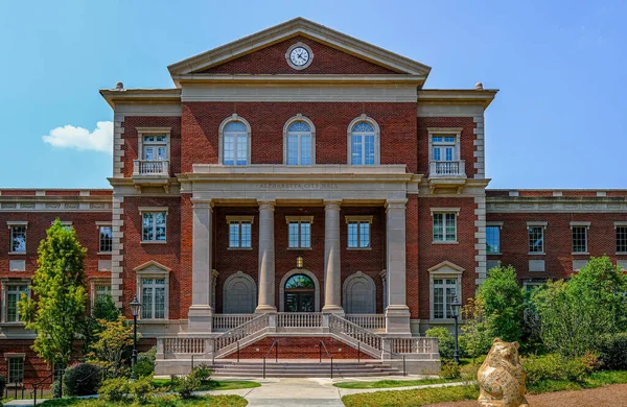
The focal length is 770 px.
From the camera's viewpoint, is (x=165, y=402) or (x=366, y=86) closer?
(x=165, y=402)

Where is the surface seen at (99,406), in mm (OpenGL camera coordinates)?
(-6926, -6588, -24953)

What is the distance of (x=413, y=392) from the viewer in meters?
26.9

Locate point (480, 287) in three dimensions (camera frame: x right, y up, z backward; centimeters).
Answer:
(906, -457, -4184)

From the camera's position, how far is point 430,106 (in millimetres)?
43812

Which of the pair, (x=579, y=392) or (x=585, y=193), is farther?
(x=585, y=193)

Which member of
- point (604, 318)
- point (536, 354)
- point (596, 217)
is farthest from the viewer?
point (596, 217)

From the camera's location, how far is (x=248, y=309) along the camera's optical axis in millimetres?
43812

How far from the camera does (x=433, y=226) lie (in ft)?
142

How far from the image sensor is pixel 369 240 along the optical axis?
44.4 meters

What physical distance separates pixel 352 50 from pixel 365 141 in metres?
5.04

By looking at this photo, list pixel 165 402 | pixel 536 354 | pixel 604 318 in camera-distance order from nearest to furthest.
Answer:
1. pixel 165 402
2. pixel 604 318
3. pixel 536 354

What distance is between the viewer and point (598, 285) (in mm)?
40125

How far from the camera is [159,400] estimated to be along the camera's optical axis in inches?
1013

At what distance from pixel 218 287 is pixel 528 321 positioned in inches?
687

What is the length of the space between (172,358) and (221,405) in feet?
39.5

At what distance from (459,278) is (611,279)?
8.08 meters

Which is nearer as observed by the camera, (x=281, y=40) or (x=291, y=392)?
(x=291, y=392)

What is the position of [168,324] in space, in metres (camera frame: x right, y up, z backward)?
(-7.93, -6.61, -42.19)

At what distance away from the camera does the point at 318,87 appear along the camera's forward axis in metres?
42.8

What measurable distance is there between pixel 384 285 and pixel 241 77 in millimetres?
14085

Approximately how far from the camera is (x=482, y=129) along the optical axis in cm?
4378

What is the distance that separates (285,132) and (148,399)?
20332mm
